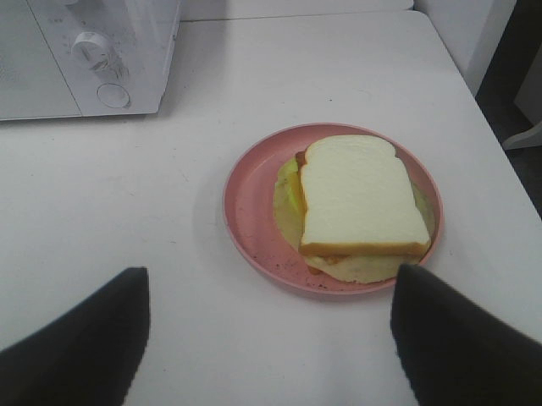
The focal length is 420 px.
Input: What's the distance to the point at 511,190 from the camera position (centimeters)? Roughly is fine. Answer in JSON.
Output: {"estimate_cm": 44}
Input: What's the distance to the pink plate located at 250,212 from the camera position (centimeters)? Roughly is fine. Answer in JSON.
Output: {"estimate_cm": 43}
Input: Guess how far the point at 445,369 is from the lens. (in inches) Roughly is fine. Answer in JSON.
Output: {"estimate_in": 4}
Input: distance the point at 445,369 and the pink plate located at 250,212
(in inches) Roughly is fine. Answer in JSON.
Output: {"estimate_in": 13}
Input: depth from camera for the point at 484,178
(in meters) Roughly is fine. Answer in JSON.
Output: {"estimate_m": 0.46}
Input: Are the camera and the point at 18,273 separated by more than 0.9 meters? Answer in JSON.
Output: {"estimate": false}
